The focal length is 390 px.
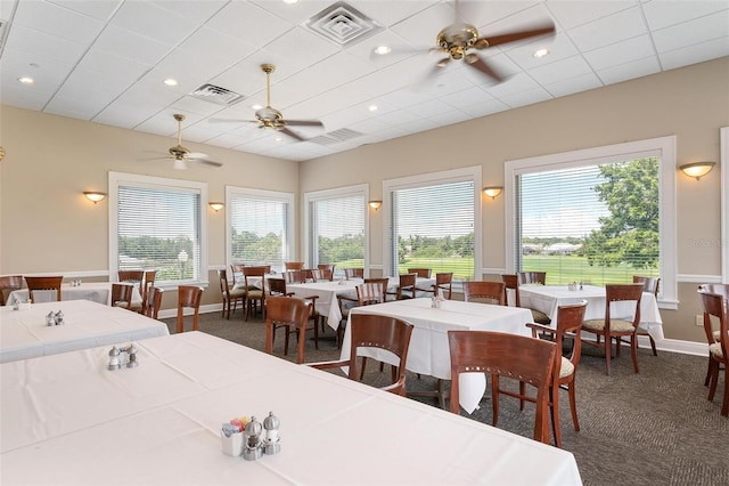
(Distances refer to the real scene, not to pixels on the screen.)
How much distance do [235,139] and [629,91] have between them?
20.9ft

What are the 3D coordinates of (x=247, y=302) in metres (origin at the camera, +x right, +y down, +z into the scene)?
(-2.08, 1.07, 6.93)

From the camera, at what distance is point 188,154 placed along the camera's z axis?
6.09 metres

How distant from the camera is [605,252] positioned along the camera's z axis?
5.31 meters

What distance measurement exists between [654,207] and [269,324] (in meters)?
5.04

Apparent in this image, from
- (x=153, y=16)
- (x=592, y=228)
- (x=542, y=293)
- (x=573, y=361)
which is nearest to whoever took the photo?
(x=573, y=361)

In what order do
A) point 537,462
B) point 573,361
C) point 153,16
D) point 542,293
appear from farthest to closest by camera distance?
1. point 542,293
2. point 153,16
3. point 573,361
4. point 537,462

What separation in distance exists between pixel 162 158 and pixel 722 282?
8.43 metres

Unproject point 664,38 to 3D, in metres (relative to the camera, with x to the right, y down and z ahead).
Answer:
(3.09, -2.10, 4.00)

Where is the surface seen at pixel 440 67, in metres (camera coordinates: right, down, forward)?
(0.63, -1.46, 3.24)

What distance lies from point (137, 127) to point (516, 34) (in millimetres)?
6330

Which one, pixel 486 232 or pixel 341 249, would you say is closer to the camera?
pixel 486 232

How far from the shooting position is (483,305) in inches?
133

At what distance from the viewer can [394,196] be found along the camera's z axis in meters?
7.70

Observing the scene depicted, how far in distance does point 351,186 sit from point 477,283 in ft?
15.9

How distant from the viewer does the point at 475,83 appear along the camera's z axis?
16.5 feet

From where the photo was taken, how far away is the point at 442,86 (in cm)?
509

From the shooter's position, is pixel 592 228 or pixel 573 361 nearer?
pixel 573 361

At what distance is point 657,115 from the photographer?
15.7ft

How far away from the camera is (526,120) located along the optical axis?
5848mm

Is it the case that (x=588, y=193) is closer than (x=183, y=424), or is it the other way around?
(x=183, y=424)

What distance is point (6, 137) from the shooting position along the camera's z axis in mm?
5598

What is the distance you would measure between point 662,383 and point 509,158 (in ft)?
11.9
